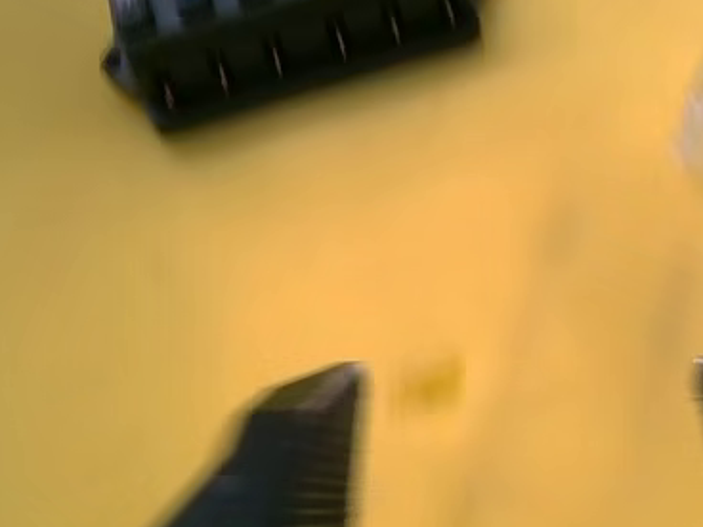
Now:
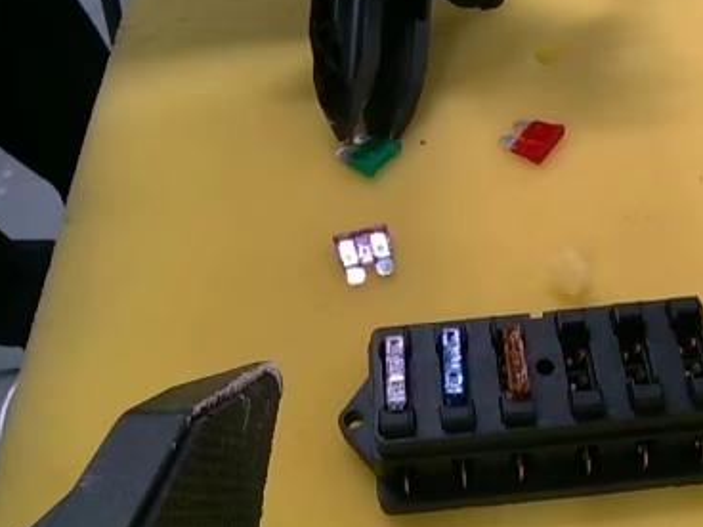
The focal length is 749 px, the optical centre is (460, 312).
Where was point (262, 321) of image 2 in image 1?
[13, 7]
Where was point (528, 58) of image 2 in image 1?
out of view
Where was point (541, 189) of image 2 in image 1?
out of view
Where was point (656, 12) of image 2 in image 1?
out of view
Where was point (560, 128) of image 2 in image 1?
out of view
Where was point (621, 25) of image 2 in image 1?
out of view
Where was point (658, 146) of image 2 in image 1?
out of view
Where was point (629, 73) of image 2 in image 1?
out of view
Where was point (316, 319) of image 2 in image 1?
out of view
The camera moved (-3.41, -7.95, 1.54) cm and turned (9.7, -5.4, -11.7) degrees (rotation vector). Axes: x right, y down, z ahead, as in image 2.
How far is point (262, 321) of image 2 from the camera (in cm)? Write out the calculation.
Same point in image 1: (13, 7)
Lens distortion: small
With the camera's turn undone = (13, 7) rotated by (-9.7, 5.4, 11.7) degrees = (176, 88)
Disparity in y = 88 - 321 = -233 px
Pixels from centre = 88 - 312 = -224 px
Depth = (focal length * move down - pixels from centre * move ahead) / disparity = (749 * (-7.95) - (-224) * 1.54) / (-233) = (-5954.55 - (-344.96)) / (-233) = -5609.59 / (-233) = 24.1 cm
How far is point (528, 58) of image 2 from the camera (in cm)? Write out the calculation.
Same point in image 1: out of view, so can't triangulate
Estimated depth: about 30.2 cm
